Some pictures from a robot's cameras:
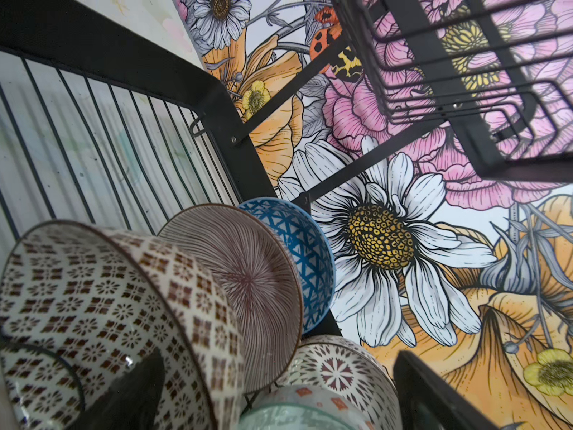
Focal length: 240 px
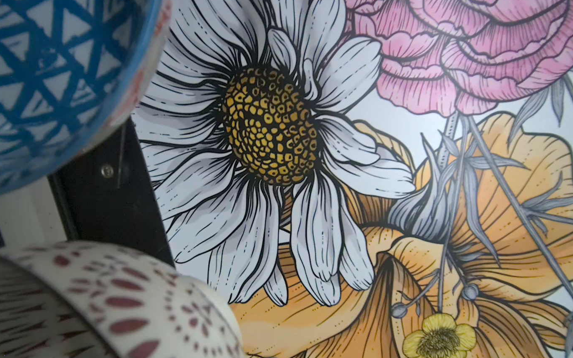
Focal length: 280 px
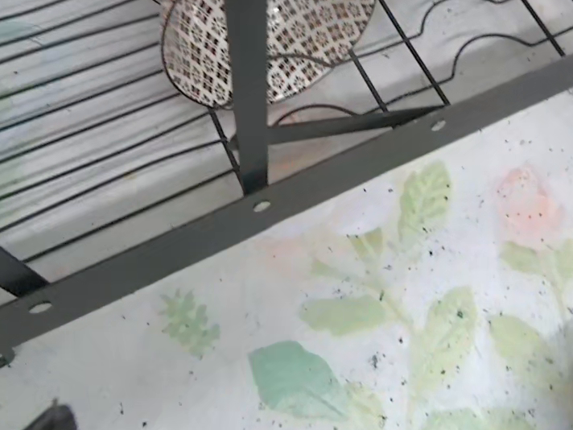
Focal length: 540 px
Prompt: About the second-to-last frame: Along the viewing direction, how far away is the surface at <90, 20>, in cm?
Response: about 10.0 cm

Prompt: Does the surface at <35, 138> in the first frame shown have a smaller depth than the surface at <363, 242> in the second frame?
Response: yes

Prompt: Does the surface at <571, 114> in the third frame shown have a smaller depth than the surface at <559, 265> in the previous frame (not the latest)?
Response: no

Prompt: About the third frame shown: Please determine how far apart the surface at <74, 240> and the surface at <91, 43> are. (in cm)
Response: about 11.6 cm

